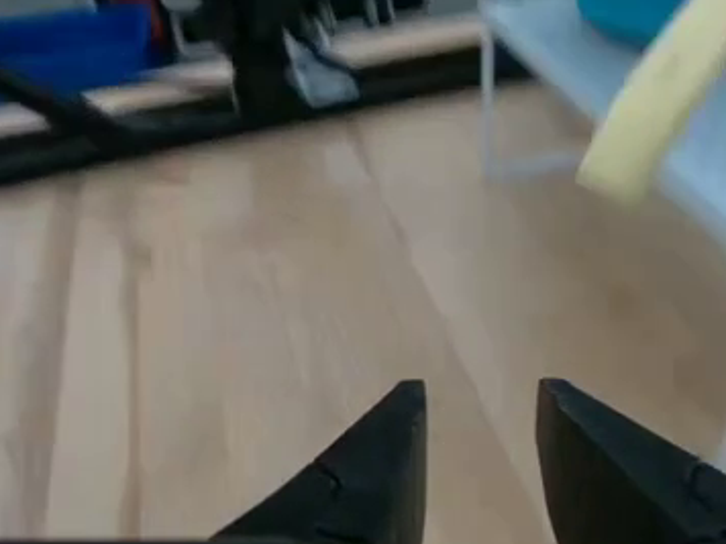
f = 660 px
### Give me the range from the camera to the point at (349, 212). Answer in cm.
51.7 centimetres.

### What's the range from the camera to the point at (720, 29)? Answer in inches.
6.4 inches.

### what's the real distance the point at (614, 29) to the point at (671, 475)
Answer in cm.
34.8 centimetres.

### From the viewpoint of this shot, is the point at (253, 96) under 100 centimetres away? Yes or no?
Yes.

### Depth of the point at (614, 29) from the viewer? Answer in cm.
35.9 centimetres.

